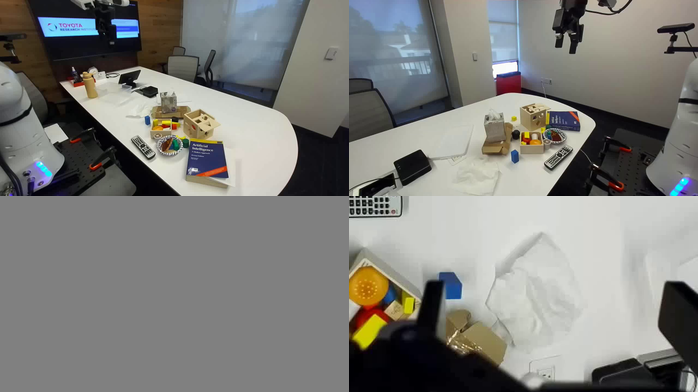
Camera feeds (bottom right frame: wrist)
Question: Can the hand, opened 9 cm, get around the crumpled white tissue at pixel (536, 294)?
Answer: No.

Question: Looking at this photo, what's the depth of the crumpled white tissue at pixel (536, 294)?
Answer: Its depth is about 83.0 cm.

